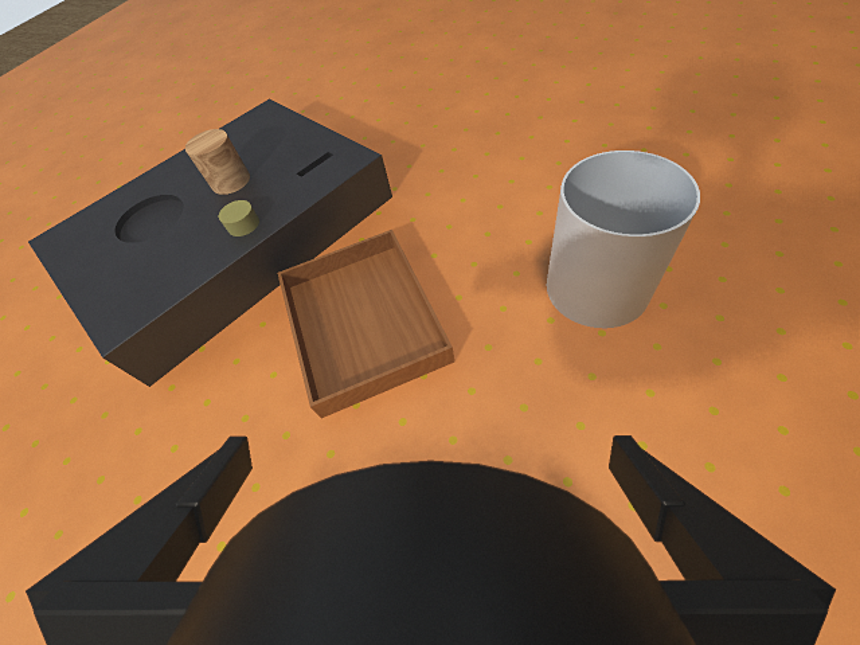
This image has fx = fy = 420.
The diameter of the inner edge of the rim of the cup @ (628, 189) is 60 mm.
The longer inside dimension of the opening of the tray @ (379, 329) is 103 mm.
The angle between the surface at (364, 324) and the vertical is 90°.
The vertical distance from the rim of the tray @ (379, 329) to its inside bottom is 15 mm.
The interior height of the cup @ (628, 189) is 73 mm.
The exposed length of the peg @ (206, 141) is 33 mm.
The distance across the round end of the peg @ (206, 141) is 29 mm.
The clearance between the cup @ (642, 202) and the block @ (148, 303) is 144 mm.
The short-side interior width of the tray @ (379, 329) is 80 mm.
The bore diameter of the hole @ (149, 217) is 50 mm.
